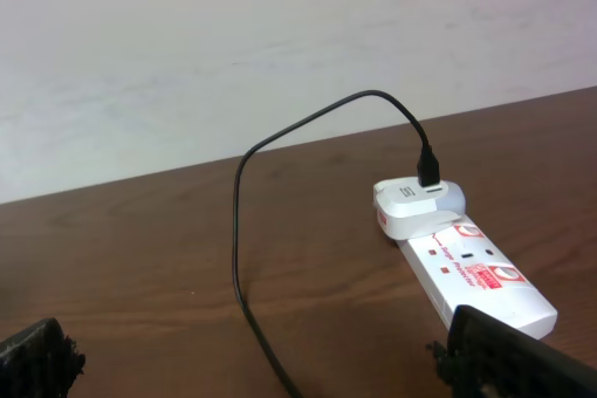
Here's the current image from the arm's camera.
Question: Does the TCP fall short of the white adapter @ <418, 210> after 0.1 m along its heading? Reply YES or NO.
Answer: YES

Question: Identify whether the white adapter @ <418, 210> is left or right of the gripper in the image.
Answer: right

